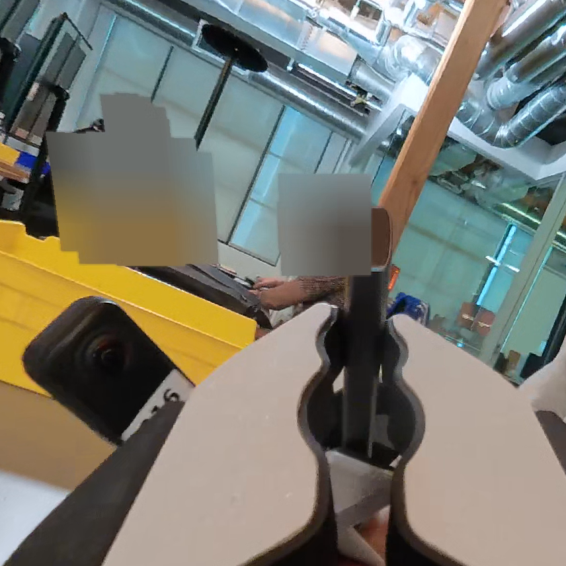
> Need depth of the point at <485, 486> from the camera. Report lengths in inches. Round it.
Its depth is about 3 in.
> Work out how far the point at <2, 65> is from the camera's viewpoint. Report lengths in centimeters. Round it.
I'd estimate 123 cm.
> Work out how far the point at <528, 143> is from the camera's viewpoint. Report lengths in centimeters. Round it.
Its depth is about 434 cm.
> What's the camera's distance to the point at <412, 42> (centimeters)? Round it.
Depth: 405 cm.
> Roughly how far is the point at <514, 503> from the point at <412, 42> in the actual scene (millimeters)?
They're about 4459 mm apart.
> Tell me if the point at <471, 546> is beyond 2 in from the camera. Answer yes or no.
Yes.
